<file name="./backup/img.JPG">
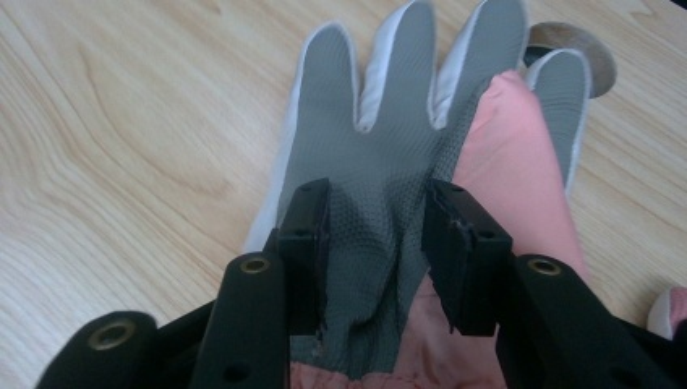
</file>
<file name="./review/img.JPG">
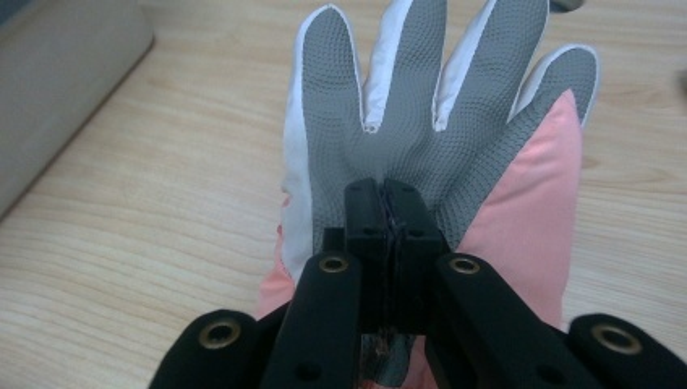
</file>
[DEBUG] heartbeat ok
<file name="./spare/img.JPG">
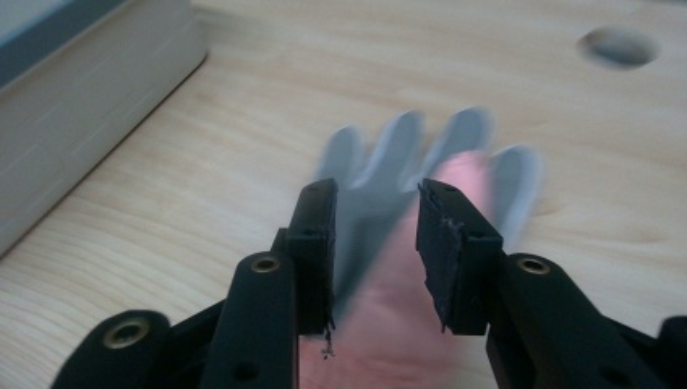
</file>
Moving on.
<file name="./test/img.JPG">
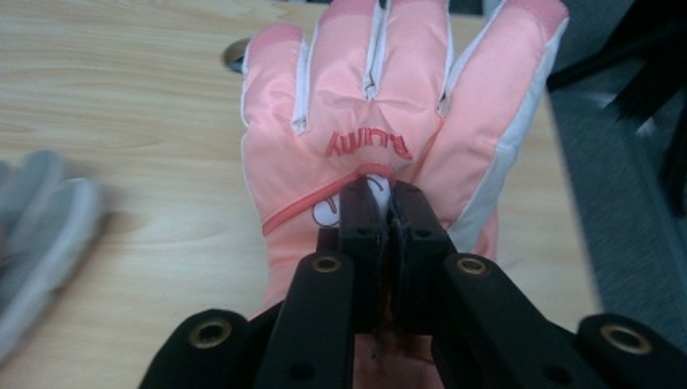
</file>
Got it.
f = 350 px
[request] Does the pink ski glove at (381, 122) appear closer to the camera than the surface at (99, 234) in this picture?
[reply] yes
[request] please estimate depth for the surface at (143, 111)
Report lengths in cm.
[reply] 27.2 cm
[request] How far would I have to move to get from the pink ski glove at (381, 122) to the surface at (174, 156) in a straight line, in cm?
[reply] 19.2 cm
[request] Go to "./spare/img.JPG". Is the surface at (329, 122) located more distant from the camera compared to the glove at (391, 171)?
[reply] yes
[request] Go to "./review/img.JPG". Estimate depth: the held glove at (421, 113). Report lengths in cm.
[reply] 13.2 cm
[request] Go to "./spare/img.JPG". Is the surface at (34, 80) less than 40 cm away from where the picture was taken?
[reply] yes
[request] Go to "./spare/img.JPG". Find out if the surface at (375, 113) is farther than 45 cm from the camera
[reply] no
